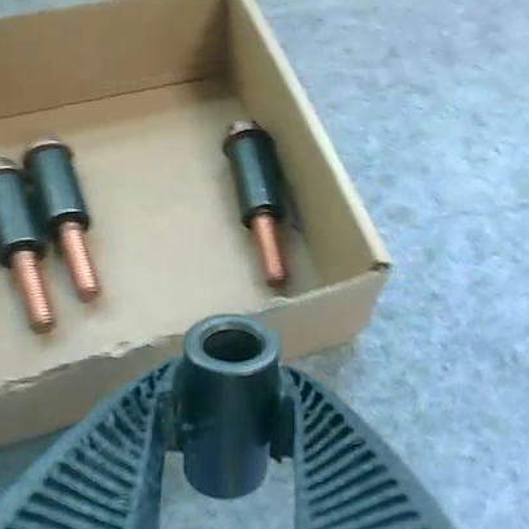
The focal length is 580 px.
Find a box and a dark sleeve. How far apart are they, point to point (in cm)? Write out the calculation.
Box: at (330, 150), depth: about 19.4 cm
Dark sleeve: at (225, 403), depth: about 11.2 cm
Offset in the image plane: about 7.1 cm
Depth offset = 19.4 - 11.2 = 8.2 cm
Total distance = sqrt(offset in the image plane^2 + depth offset^2) = sqrt(7.1^2 + 8.2^2) = 10.8 cm
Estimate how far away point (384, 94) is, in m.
0.28
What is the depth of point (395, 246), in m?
0.24
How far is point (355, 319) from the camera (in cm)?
19.7
